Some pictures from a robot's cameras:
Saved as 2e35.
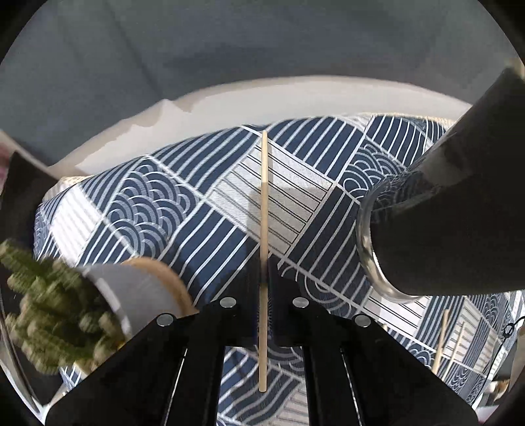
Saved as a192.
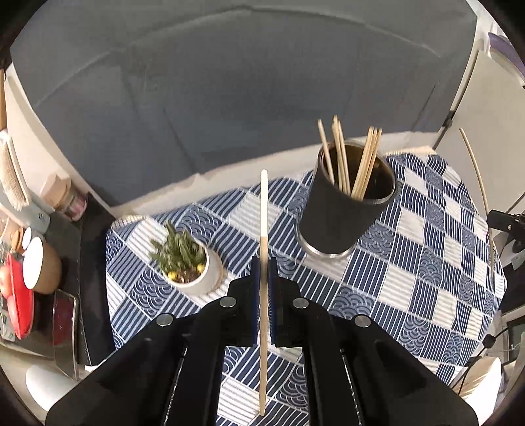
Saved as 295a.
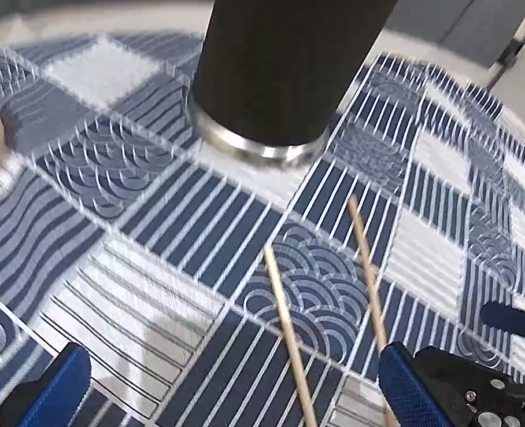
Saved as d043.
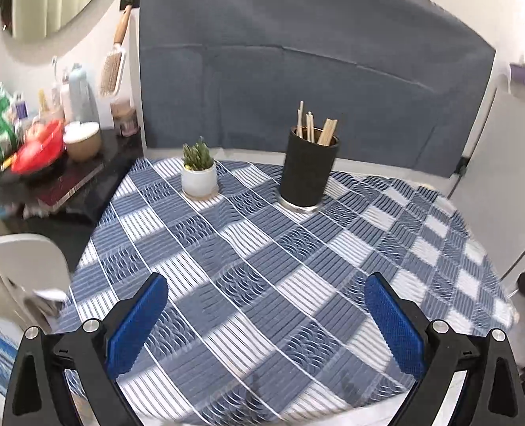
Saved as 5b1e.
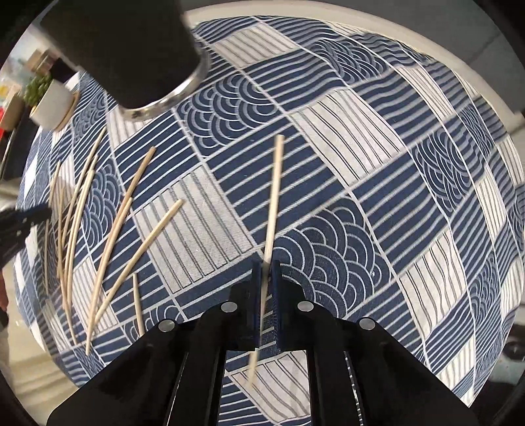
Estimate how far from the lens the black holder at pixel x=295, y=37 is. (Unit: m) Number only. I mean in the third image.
0.176
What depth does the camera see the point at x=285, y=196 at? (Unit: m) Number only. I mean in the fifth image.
0.135
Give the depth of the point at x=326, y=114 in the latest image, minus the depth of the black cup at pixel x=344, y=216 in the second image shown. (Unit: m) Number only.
-0.077
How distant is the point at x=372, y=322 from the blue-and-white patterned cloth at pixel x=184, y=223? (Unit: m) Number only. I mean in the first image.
0.136
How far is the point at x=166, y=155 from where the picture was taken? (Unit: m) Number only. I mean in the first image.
0.159
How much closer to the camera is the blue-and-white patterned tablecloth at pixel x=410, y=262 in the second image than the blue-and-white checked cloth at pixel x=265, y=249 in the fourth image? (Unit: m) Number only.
0.130
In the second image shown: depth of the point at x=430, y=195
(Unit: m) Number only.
0.374
